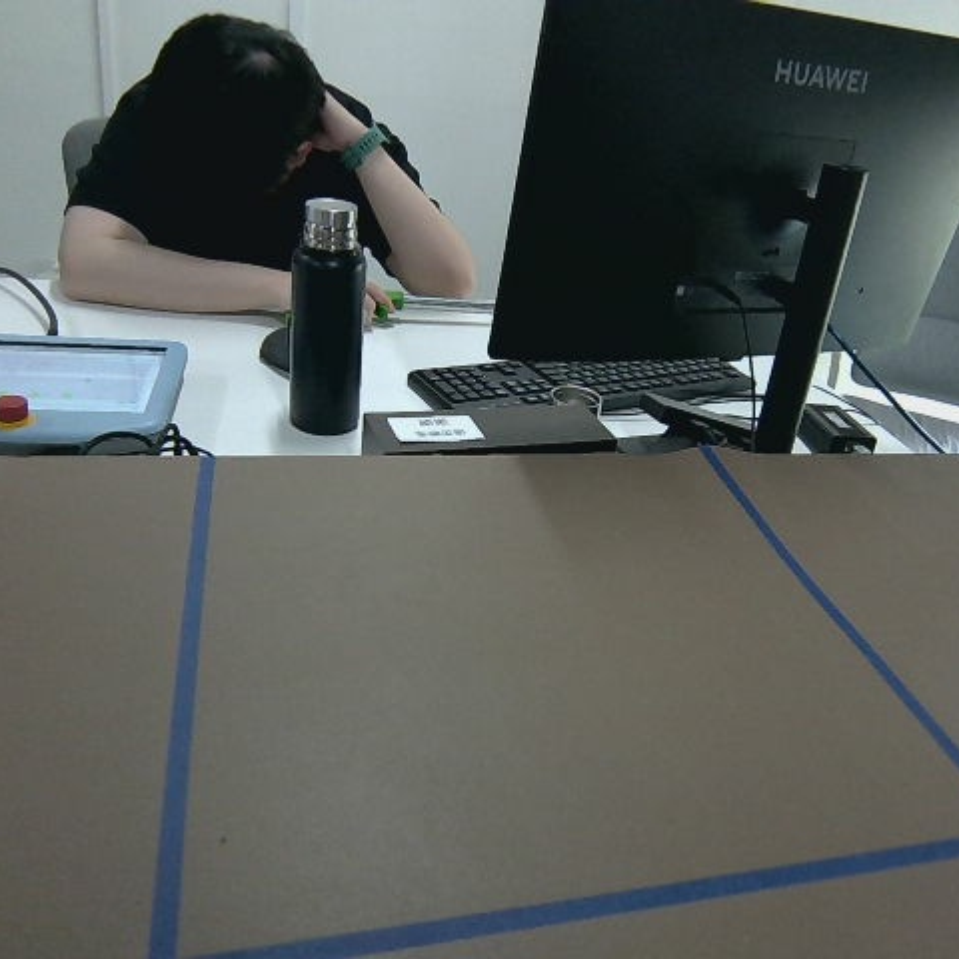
the black bottle measured length	9 inches
viewer distance to the black bottle	34 inches
